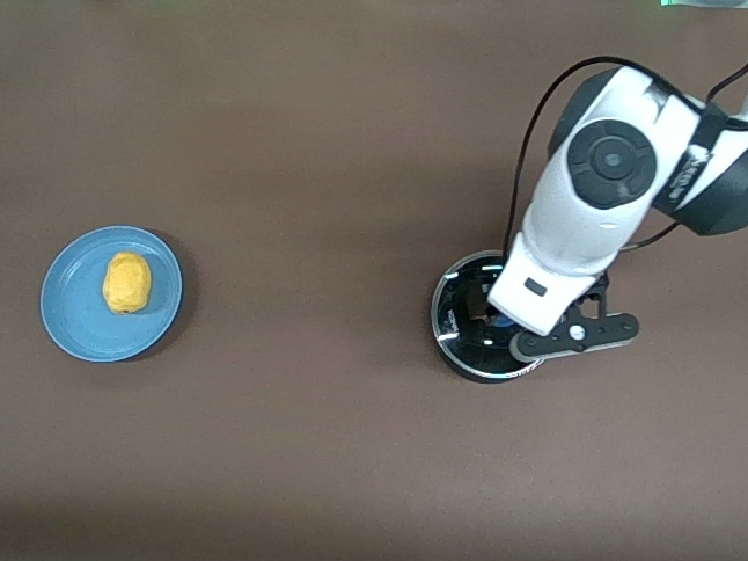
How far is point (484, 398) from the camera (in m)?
1.041
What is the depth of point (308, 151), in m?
1.164
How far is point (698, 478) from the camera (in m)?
1.008
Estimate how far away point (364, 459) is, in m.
1.015
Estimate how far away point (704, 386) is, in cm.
104.4
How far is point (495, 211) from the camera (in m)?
1.128
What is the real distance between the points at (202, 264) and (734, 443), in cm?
78.5
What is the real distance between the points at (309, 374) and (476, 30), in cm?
60.8
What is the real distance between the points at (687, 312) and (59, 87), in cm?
101.9
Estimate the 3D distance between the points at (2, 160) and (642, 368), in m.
1.000
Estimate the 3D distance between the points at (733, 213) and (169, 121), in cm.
86.9
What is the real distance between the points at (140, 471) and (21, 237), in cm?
39.6
